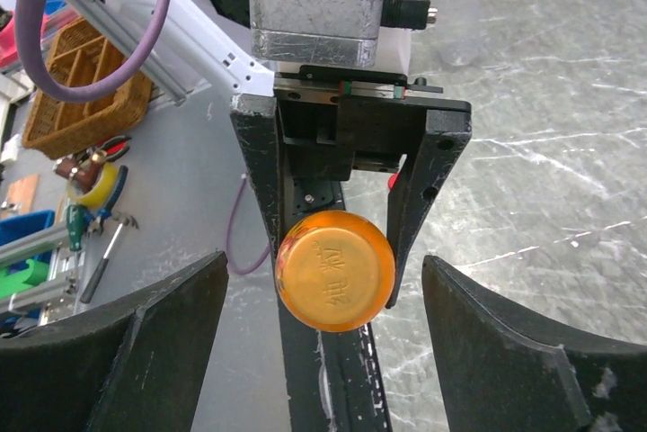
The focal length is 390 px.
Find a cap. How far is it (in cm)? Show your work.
Pixel: (335, 270)
Edges: (277, 261), (394, 281)
Size in pixels = √((394 − 277)² + (281 − 261)²) = 119 px
Real size ≈ 4.9 cm
Depth = focal length × real size ÷ size in pixels = 390 × 4.9 ÷ 119 = 16.1 cm
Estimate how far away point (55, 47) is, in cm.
99.8
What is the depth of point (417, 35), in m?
0.66
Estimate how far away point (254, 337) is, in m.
0.53
